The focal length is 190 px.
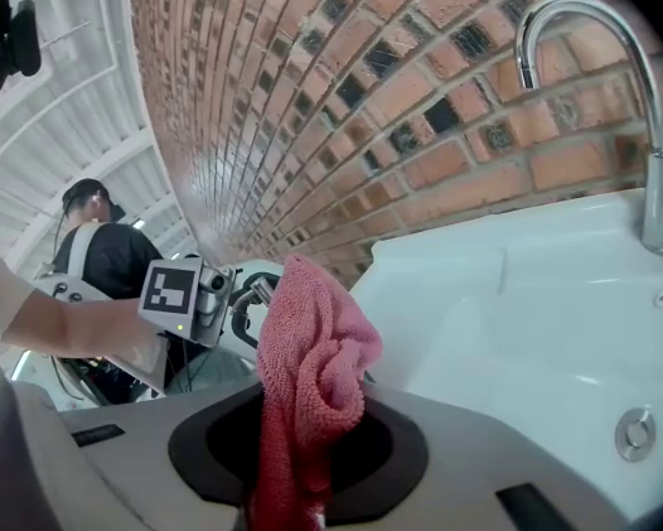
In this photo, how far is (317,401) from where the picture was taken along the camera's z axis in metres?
0.07

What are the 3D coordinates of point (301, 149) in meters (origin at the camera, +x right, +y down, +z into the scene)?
(-0.067, -0.290, 0.434)

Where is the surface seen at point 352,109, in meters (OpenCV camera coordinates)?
(0.046, -0.285, 0.300)

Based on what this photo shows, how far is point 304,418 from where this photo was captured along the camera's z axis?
0.07 meters

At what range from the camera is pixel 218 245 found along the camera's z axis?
2.08 m

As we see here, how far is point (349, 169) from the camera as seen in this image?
398mm

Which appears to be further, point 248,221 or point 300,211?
point 248,221

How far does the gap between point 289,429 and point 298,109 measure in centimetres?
51.6

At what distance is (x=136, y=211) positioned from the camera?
2141mm

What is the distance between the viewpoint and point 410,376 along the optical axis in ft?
0.71

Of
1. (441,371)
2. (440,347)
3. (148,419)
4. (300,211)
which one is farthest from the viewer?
(300,211)

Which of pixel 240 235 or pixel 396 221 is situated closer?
pixel 396 221

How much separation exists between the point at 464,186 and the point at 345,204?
0.27 m

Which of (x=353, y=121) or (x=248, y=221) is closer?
(x=353, y=121)

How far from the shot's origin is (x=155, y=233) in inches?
110.84

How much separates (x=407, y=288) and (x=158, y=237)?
14.613 feet

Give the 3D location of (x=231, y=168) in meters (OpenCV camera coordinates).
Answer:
(-0.417, -0.427, 0.705)

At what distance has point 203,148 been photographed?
2.403 ft

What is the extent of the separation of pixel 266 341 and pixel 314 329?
0.03 meters

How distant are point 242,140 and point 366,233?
512mm

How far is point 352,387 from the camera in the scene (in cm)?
7.4

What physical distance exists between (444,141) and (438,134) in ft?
0.05

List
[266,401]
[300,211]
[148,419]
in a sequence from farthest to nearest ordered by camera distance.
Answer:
[300,211] > [266,401] > [148,419]
